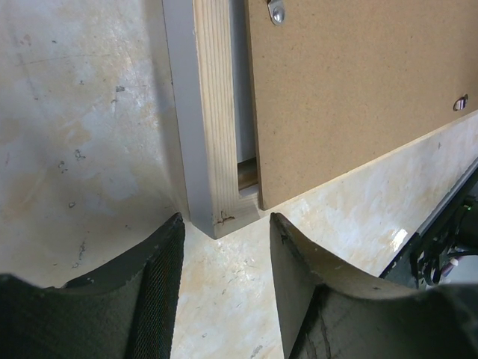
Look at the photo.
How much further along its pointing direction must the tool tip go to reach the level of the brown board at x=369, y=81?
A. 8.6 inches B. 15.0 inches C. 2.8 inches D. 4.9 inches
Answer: C. 2.8 inches
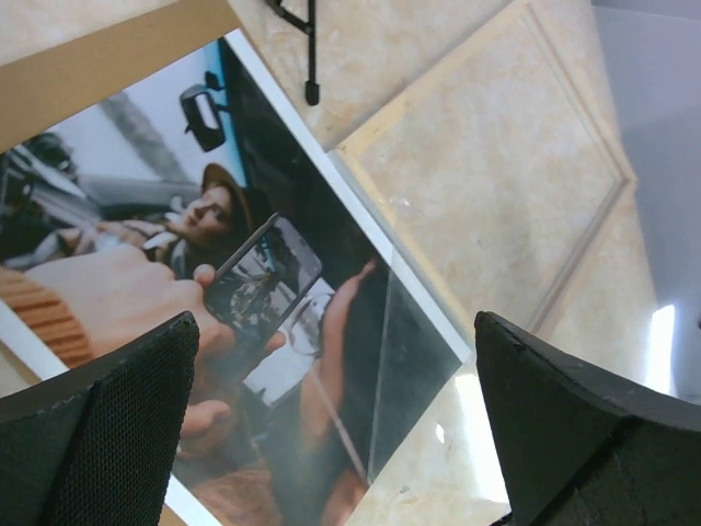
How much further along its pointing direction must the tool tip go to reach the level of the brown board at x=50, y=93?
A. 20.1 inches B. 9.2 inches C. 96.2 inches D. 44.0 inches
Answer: B. 9.2 inches
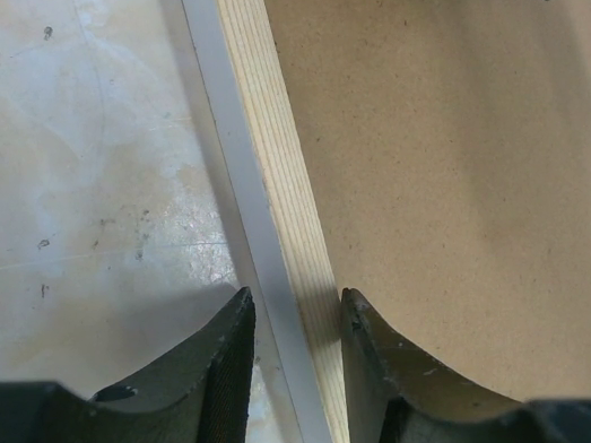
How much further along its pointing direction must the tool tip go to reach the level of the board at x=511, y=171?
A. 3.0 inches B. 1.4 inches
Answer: A. 3.0 inches
